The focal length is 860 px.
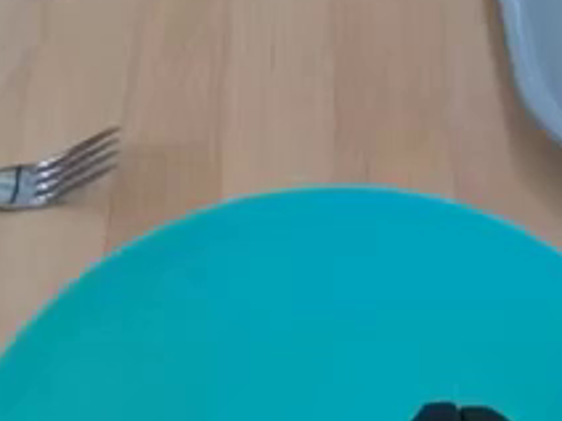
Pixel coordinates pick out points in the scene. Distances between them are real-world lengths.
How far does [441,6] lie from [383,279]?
15.7 cm

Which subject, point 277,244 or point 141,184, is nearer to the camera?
point 277,244

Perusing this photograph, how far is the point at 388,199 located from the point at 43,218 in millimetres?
146

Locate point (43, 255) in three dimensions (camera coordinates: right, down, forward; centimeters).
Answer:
(-9.4, 1.9, 35.7)

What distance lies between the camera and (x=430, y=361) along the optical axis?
11.31 inches

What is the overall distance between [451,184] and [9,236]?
18.1cm

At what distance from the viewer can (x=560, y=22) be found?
38.2cm

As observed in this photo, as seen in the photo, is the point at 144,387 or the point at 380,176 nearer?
the point at 144,387

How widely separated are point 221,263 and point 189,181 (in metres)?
0.058

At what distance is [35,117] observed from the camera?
406mm

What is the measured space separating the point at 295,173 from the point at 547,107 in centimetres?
10.3

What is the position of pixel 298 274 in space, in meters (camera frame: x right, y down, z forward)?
(0.007, 0.023, 0.313)

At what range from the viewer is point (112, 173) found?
0.376 metres

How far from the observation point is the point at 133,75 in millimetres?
410

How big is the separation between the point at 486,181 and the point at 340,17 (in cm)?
11.8

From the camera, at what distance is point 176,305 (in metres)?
0.314

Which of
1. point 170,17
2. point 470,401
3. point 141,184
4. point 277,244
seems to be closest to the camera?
point 470,401

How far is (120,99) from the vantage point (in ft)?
1.323

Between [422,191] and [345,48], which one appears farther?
[345,48]

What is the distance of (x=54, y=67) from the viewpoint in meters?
0.424

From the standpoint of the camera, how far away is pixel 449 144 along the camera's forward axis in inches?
13.87

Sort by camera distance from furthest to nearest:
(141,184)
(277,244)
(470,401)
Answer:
(141,184) > (277,244) > (470,401)

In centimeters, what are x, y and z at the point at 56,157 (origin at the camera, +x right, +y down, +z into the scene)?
(-9.4, -2.2, 38.7)
